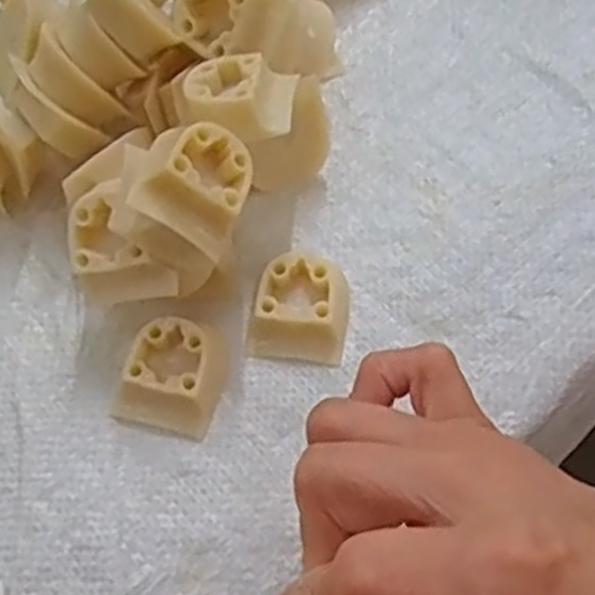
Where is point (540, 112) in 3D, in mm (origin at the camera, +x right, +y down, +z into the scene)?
(108, -82, 378)

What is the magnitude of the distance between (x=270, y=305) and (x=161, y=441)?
67mm

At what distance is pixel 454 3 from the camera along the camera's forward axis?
406mm

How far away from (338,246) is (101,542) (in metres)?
0.150

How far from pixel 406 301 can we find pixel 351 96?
0.105 meters

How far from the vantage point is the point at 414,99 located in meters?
0.386

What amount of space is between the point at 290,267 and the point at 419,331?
5.8 cm

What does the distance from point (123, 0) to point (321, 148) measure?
0.098m

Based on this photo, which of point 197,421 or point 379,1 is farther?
point 379,1

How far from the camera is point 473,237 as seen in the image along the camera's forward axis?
355mm

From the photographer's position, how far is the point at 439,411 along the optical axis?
0.771 ft

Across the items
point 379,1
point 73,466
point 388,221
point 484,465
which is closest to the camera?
point 484,465

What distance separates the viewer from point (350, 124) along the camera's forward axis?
0.382 m

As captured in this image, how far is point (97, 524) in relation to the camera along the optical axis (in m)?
0.310

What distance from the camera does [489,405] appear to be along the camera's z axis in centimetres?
32.5

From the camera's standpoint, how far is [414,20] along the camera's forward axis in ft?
1.324

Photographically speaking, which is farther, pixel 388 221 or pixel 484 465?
pixel 388 221

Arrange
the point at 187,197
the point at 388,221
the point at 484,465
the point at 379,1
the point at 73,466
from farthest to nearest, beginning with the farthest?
the point at 379,1
the point at 388,221
the point at 73,466
the point at 187,197
the point at 484,465

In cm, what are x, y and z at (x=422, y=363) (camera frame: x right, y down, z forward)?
(3.6, 1.9, 23.9)

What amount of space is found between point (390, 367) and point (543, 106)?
19.3cm

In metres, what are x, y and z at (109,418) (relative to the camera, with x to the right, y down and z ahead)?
(-0.073, 0.047, 0.328)

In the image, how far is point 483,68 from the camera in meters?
0.390

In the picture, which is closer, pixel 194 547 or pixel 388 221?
pixel 194 547
